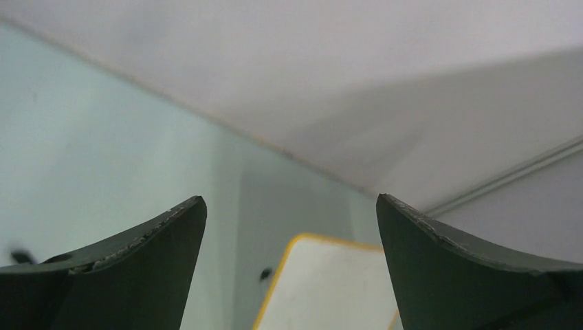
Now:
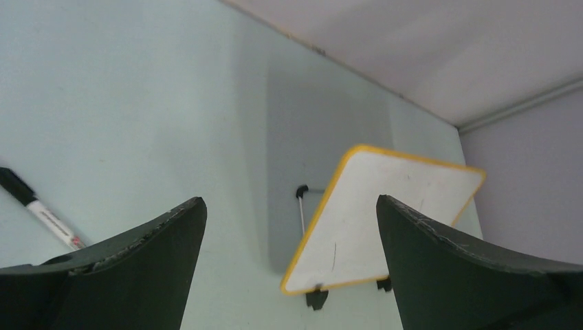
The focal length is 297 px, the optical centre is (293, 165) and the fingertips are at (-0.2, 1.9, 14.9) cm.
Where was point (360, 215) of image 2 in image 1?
[309, 293]
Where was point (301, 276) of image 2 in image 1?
out of view
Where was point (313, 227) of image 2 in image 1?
[268, 301]
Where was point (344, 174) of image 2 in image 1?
[290, 257]
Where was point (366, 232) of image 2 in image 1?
[315, 308]
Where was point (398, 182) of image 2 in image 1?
[338, 265]
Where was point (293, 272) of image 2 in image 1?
out of view
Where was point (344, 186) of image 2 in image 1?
[291, 267]
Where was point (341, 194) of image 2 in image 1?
[289, 273]
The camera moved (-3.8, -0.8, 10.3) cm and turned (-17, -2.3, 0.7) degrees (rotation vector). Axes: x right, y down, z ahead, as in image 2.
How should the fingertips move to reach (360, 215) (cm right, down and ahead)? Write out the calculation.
In image 1: (309, 293)
Lens distortion: small
Without the rotation = (309, 293) rotated by (17, 2.3, -0.7) degrees = (320, 198)
Parallax in x = 320 − 360 = -40 px
Pixels from centre = 320 − 293 = 27 px
Depth = (focal length × move right − pixels from centre × move ahead) / parallax = (297 × (-3.8) − 27 × 10.3) / (-40) = (-1128.6 − 278.1) / (-40) = -1406.7 / (-40) = 35.2 cm
Right of the camera = (x − centre x) × depth / focal length = (360 − 293) × 35.2 / 297 = 7.9 cm
Down from the camera = (y − centre y) × depth / focal length = (215 − 165) × 35.2 / 297 = 5.9 cm
Offset = (right, down, depth) − fingertips = (7.9, 5.9, 35.2) − (-0.2, 1.9, 14.9) = (8.1, 4.0, 20.3) cm
Between the fingers? no
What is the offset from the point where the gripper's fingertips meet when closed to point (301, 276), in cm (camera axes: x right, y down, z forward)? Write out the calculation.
In image 1: out of view, so can't triangulate
Estimated depth ≈ 36.1 cm
Right of the camera = (x − centre x) × depth / focal length = (301 − 293) × 36.1 / 297 = 1.0 cm
Down from the camera = (y − centre y) × depth / focal length = (276 − 165) × 36.1 / 297 = 13.5 cm
Offset = (right, down, depth) − fingertips = (1.0, 13.5, 36.1) − (-0.2, 1.9, 14.9) = (1.2, 11.6, 21.2) cm
Between the fingers? no
